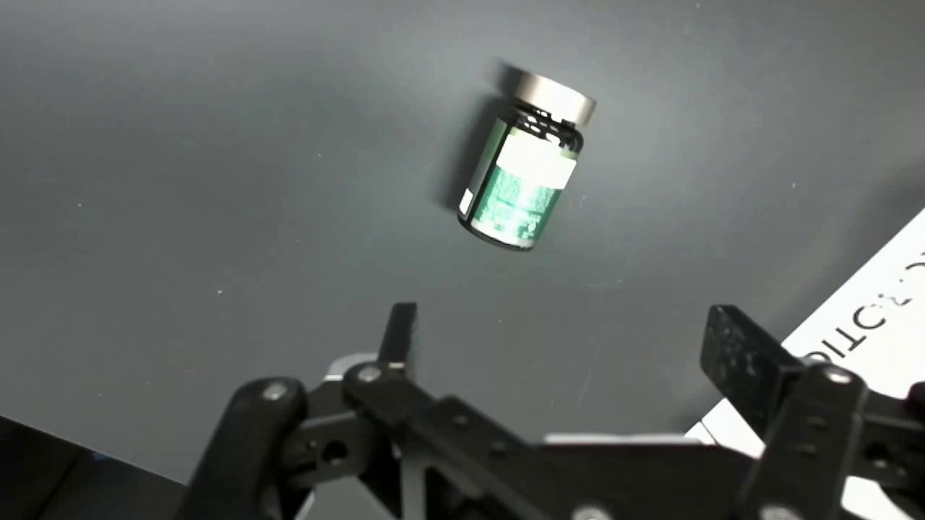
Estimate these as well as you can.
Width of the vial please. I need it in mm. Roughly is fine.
62 millimetres.

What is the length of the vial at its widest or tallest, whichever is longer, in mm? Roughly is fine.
115 millimetres.

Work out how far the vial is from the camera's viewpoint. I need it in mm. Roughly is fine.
357 millimetres.

